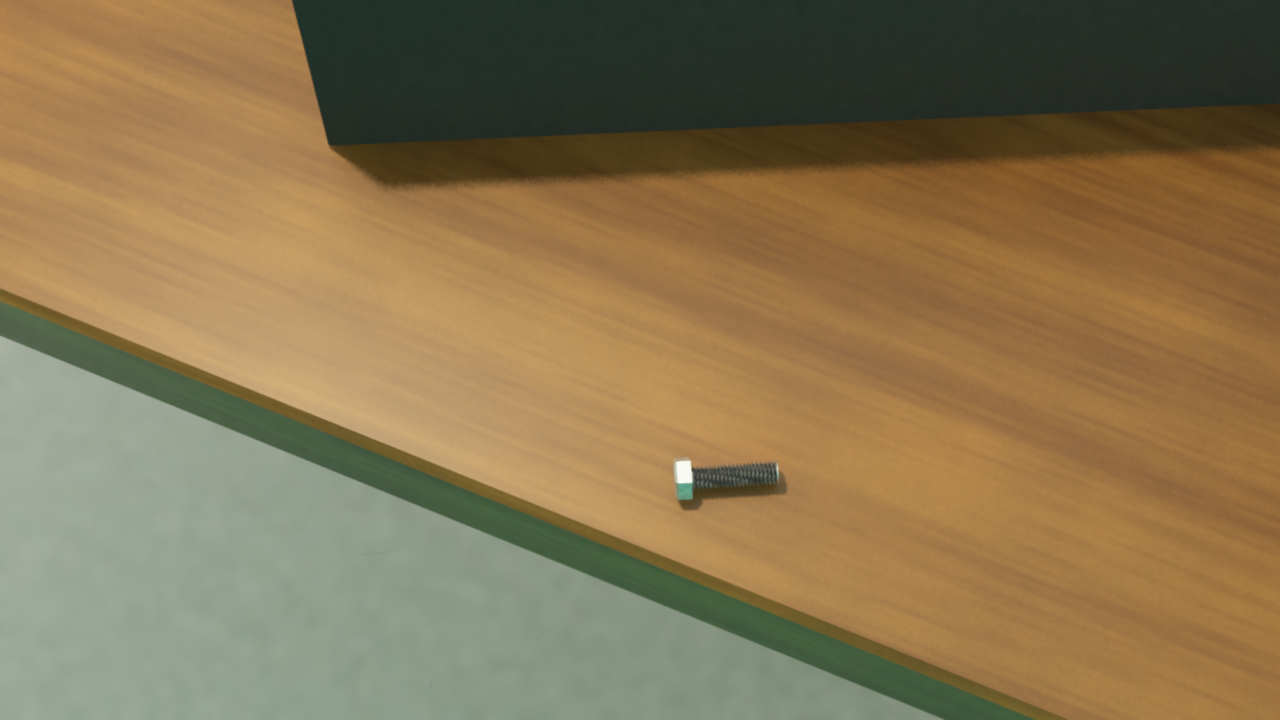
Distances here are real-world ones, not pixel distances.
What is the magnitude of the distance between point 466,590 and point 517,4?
67.1cm

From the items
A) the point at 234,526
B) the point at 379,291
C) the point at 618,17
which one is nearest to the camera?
the point at 618,17

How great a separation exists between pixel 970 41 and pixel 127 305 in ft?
0.599

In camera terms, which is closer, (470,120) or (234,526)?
(470,120)

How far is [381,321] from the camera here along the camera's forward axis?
535mm

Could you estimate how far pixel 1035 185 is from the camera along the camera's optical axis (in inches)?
21.52

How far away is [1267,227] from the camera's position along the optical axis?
1.782 ft

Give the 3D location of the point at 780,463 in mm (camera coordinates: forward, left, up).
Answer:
(524, -29, -21)

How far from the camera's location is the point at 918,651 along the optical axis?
1.671ft

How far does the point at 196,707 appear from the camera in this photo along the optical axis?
3.685 feet

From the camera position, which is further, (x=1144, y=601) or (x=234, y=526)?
(x=234, y=526)

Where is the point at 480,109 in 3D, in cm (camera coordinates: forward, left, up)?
(53.7, 3.3, 5.2)

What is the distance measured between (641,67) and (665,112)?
2.1 cm

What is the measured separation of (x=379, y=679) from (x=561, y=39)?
0.658m

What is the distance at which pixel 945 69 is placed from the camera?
530 mm

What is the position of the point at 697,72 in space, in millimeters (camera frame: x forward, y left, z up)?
(526, -12, 59)

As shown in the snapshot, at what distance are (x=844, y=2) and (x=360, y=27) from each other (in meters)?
0.095

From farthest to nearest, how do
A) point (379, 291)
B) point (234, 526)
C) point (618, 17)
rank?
1. point (234, 526)
2. point (379, 291)
3. point (618, 17)

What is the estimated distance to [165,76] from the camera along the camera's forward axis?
556mm

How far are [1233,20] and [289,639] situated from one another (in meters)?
0.702

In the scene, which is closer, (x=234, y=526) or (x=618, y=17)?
(x=618, y=17)

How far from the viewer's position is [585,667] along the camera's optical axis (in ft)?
3.707

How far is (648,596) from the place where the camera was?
54.0 cm
